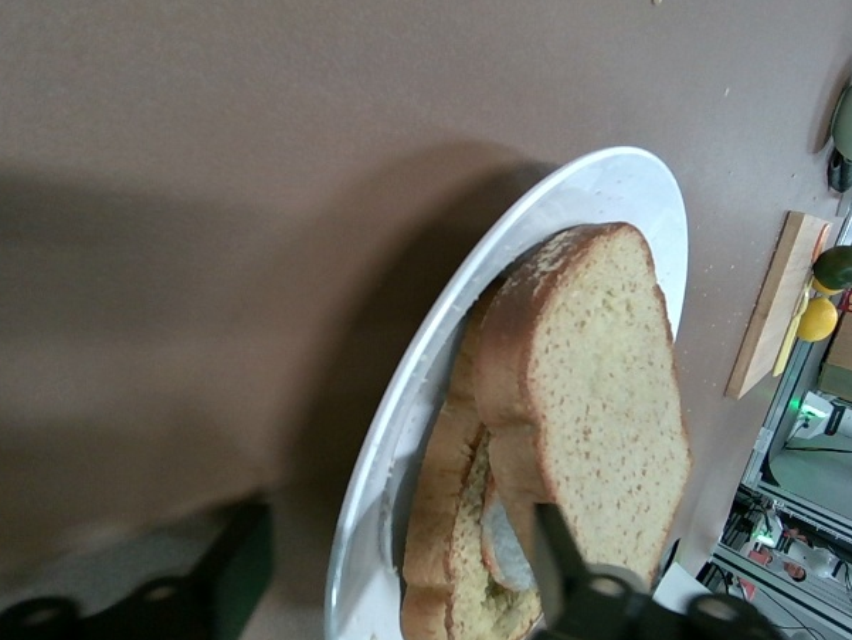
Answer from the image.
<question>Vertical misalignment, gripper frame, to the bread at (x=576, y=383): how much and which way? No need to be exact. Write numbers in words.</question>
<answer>forty-two millimetres up</answer>
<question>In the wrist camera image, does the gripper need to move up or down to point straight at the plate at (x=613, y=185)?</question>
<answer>up</answer>
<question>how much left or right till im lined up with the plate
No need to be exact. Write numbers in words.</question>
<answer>sixty-nine millimetres to the right</answer>
